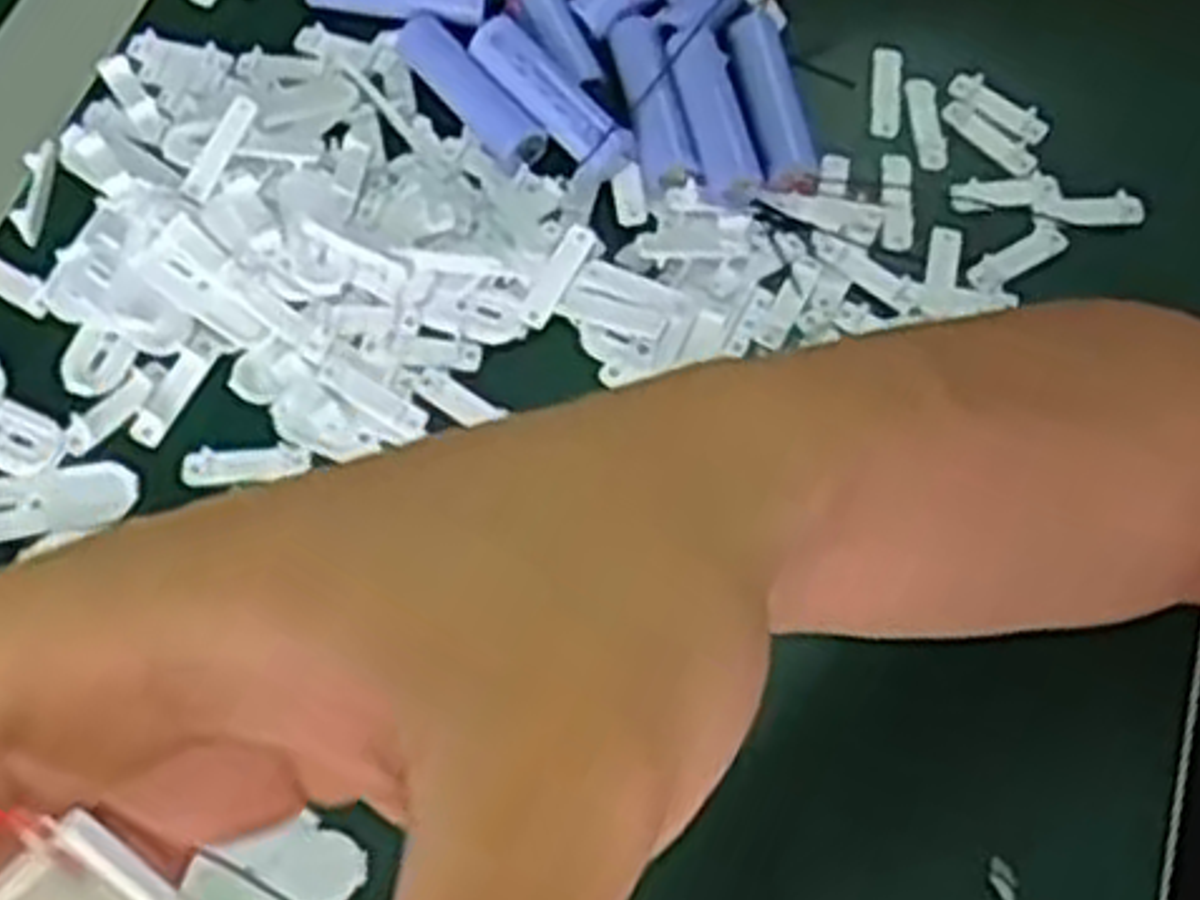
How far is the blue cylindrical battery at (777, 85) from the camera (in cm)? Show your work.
Edges: (746, 9), (797, 183)
Physical size ~ 6.3 cm
Apparent size = sqrt((797 - 746)**2 + (183 - 9)**2) = 181 px
Focal length ~ 1610 px
Distance = focal length * physical size / apparent size = 1610 * 6.3 / 181 = 56.0 cm
